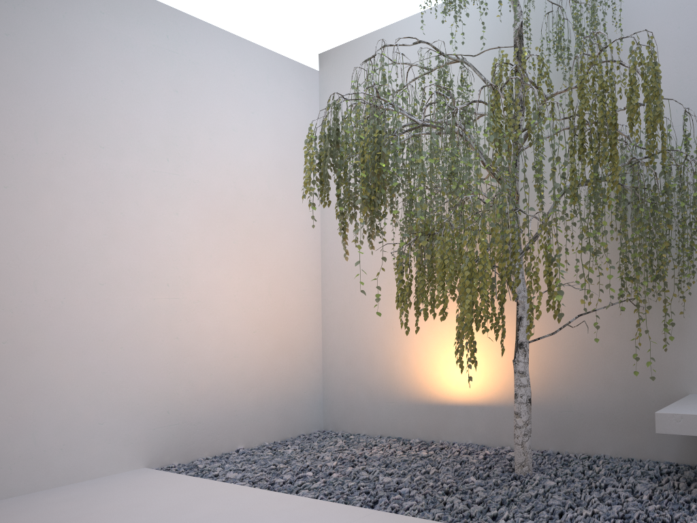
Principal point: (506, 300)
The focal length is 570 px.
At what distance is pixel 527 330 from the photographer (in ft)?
7.88

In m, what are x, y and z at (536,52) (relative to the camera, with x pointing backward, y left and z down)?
(-4.00, -0.16, -1.73)

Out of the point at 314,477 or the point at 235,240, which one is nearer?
the point at 314,477

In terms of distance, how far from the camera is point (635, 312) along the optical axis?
11.8 ft

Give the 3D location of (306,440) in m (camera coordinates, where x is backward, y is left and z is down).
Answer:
(-4.71, 1.65, 1.15)

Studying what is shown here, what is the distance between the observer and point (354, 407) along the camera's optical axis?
4.85m

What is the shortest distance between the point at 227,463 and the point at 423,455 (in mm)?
1385

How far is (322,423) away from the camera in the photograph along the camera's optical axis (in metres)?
5.06

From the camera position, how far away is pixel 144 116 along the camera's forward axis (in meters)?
3.88

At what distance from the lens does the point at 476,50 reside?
14.0ft

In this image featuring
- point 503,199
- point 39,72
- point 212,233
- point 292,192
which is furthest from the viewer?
point 292,192

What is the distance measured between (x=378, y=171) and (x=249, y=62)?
276 cm

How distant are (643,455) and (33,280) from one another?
12.4 feet

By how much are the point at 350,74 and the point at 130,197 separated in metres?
2.06

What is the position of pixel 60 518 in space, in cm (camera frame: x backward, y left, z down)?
(-279, 216, 106)

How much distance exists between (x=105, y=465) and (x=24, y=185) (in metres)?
1.75

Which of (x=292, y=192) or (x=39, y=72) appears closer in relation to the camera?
(x=39, y=72)

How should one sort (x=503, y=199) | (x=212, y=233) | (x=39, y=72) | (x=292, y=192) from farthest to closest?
(x=292, y=192) > (x=212, y=233) > (x=39, y=72) > (x=503, y=199)

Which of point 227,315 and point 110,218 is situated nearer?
point 110,218

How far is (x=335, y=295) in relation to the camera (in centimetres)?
500

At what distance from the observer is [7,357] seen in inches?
126

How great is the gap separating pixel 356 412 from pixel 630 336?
2502 mm

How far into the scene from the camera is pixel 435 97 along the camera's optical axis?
269cm
